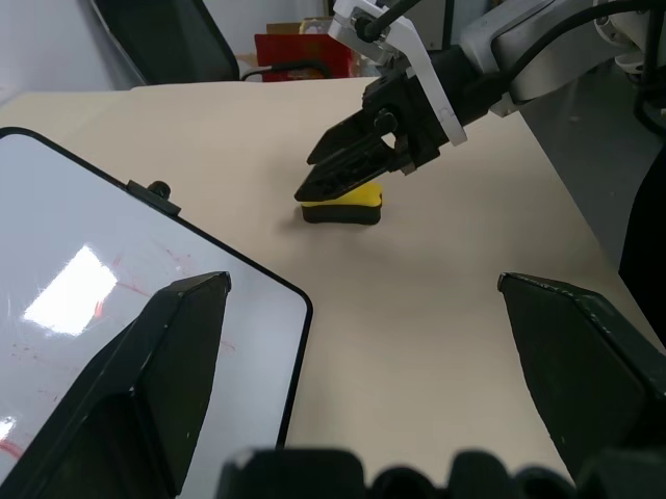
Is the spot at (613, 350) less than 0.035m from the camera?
No
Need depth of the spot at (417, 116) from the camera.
0.27m
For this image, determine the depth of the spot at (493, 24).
0.25m
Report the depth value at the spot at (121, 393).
0.06m
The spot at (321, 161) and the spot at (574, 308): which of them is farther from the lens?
The spot at (321, 161)
